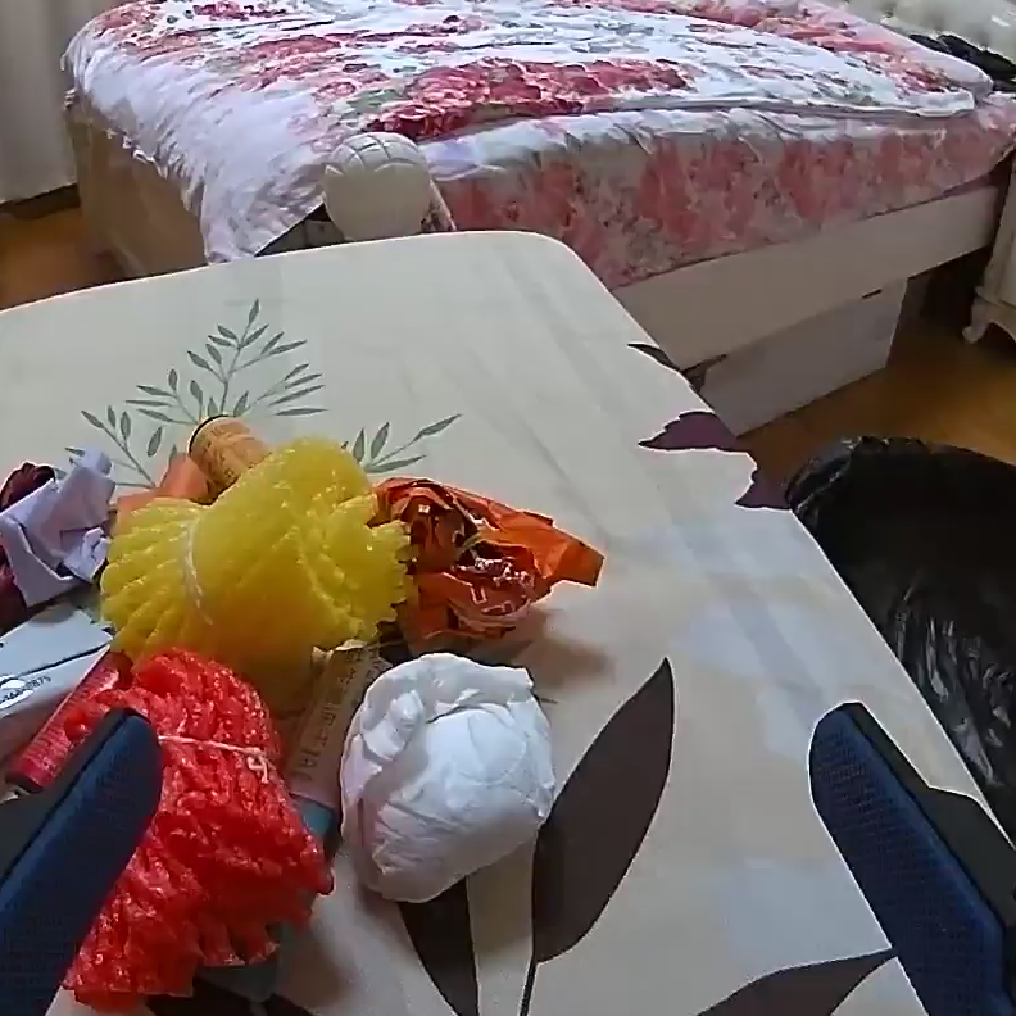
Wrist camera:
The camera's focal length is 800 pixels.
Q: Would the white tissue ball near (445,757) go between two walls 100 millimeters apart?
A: yep
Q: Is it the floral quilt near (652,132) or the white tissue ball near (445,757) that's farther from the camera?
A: floral quilt
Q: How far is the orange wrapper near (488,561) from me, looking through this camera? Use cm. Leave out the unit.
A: 19.4
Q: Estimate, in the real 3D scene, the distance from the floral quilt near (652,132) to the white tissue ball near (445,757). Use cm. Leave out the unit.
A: 82.4
